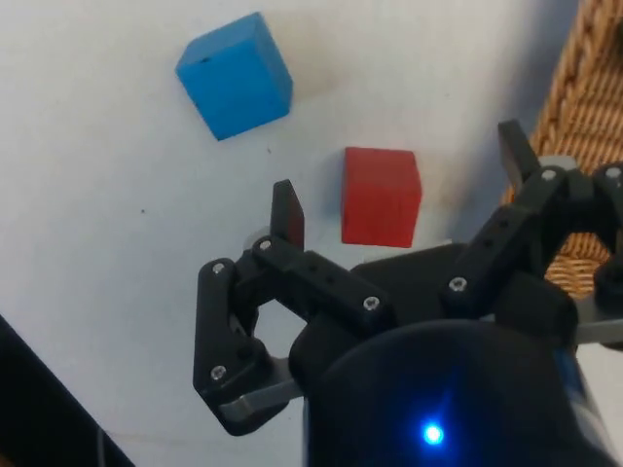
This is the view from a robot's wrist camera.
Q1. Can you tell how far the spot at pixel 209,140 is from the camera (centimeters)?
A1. 41.6

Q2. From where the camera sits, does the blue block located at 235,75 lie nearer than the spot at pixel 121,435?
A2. Yep

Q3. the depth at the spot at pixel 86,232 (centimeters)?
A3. 47.1

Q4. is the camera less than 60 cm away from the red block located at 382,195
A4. Yep

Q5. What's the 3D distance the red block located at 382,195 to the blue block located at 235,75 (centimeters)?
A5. 11.8

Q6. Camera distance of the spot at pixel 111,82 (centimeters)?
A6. 39.2

